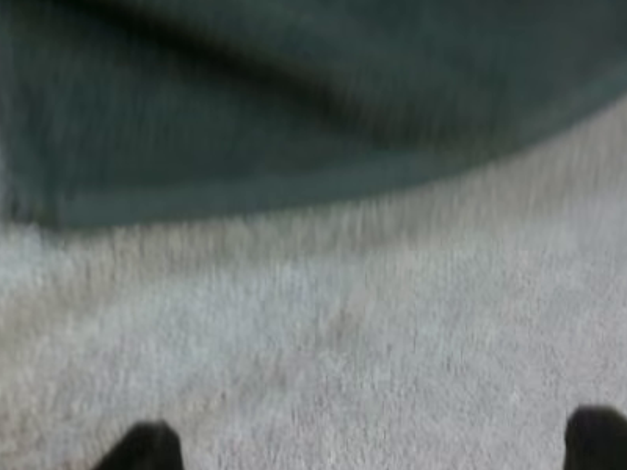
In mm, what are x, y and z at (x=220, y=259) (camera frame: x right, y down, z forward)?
(-27, 7, 280)

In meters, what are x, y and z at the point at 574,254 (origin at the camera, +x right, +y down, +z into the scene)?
(0.092, 0.007, 0.335)

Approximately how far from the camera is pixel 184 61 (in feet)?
0.928

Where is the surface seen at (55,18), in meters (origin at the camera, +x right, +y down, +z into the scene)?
(-0.072, -0.060, 0.270)

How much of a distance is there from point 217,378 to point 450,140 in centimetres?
11.3

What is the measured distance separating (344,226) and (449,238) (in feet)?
0.127

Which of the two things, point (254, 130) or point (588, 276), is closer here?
point (254, 130)

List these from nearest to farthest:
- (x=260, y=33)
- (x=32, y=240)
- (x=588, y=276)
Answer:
(x=32, y=240), (x=260, y=33), (x=588, y=276)

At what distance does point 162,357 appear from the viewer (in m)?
0.268

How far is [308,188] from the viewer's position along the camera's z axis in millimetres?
294

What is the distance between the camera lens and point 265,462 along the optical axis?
0.276 m

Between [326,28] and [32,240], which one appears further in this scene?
[326,28]

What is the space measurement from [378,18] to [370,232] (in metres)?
0.071

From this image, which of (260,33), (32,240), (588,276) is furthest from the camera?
(588,276)

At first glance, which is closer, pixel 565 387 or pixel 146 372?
pixel 146 372

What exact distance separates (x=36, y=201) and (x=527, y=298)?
0.163 meters

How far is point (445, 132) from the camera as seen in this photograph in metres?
0.318

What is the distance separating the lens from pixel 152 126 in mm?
276

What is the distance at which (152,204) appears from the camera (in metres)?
0.273

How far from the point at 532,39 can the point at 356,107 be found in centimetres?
7.9

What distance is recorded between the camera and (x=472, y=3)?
1.086ft

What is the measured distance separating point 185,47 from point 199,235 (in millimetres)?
56

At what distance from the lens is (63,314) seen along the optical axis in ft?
0.848
